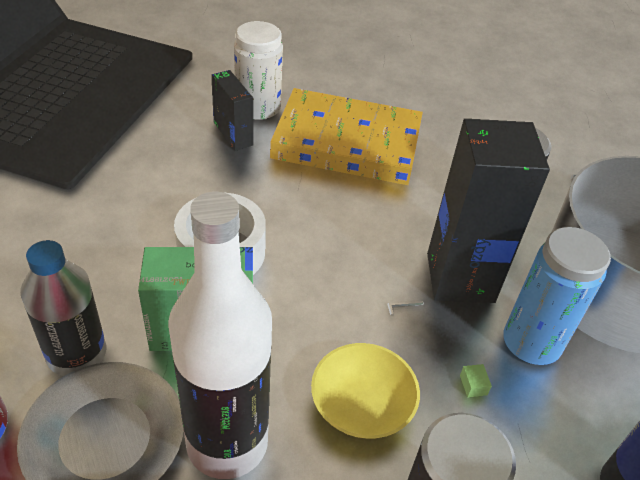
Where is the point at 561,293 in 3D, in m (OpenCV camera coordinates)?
(0.224, 0.050, 0.644)

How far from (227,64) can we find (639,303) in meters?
0.692

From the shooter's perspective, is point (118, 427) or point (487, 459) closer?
point (487, 459)

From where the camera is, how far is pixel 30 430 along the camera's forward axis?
62.4 centimetres

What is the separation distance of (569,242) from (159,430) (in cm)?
41.9

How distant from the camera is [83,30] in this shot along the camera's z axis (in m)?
1.097

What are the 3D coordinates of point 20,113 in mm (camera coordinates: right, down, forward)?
(-407, -172, 941)

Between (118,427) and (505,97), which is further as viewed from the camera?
(505,97)

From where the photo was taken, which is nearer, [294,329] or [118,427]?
[118,427]

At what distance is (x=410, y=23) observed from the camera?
1211 millimetres

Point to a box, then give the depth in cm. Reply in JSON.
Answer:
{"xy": [232, 109], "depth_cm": 89.3}

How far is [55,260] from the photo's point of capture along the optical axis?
0.591m

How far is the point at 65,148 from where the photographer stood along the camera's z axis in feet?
2.949

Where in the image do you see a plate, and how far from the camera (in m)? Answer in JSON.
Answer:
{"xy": [102, 426], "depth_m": 0.644}

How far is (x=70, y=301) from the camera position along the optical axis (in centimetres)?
61.3

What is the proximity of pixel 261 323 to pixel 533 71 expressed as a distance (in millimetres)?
816

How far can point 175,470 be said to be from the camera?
2.047ft

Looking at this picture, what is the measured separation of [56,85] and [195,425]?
63.0cm

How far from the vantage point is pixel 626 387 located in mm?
720
